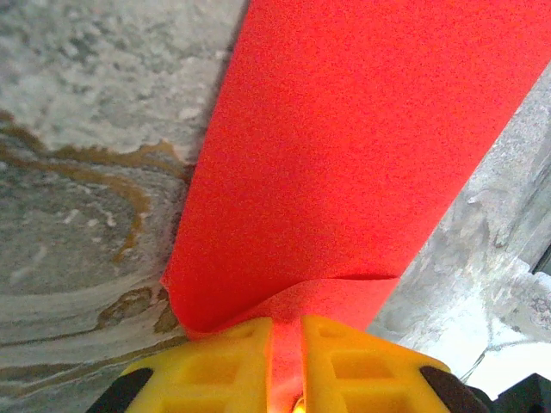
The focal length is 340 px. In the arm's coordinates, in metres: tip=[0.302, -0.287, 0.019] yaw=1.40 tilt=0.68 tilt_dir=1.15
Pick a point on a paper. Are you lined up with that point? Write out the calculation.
Paper: pixel (344, 156)
Where the gripper would land, going straight down: (279, 328)
Gap right in the image ≈ 0.017 m
Gap up in the image ≈ 0.050 m
Image right, in the arm's axes = (cos(yaw), sin(yaw)) = (cos(1.40), sin(1.40)) = (0.170, 0.985)
Image up, in the arm's axes = (-sin(yaw), cos(yaw)) = (-0.985, 0.170)
Move = gap right × image right + gap up × image up = 0.017 × (0.170, 0.985) + 0.050 × (-0.985, 0.170) = (-0.046, 0.025) m
Target = tip + move = (0.302, -0.287) + (-0.046, 0.025) = (0.256, -0.262) m
Length of the move = √((-0.046)² + 0.025²) = 0.052 m
Lined up (within 0.02 m)? 0.052 ≥ 0.02, so no
